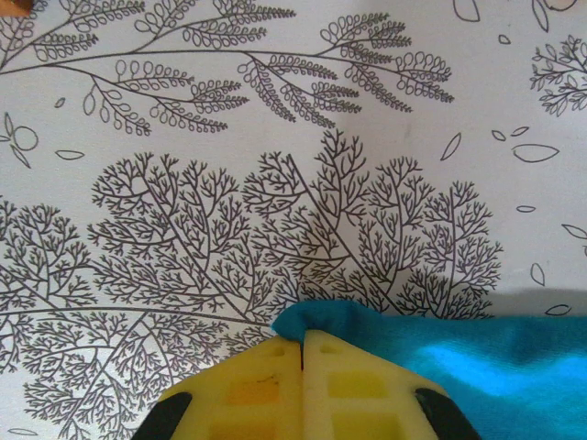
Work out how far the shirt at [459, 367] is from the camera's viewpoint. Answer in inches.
Its depth is about 3.7 inches.
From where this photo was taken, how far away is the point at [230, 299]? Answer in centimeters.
Close to 9.3 centimeters.
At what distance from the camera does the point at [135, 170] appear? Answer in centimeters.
I'd estimate 8.6 centimeters.
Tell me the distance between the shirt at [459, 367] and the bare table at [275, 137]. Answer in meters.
Estimated: 0.076 meters.
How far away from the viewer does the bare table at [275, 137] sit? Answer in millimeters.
About 86 millimeters from the camera.
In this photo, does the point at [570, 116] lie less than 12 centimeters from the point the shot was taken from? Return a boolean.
true
